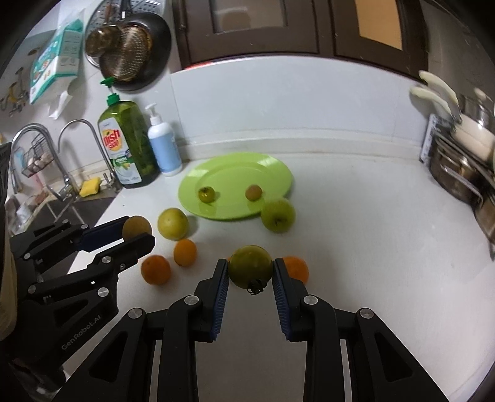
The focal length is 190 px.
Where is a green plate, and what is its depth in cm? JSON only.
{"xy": [229, 173], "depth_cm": 40.6}
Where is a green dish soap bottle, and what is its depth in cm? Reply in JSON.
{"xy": [122, 127], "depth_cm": 32.0}
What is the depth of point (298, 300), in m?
0.077
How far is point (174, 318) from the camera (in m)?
0.064
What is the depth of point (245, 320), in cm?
18.8
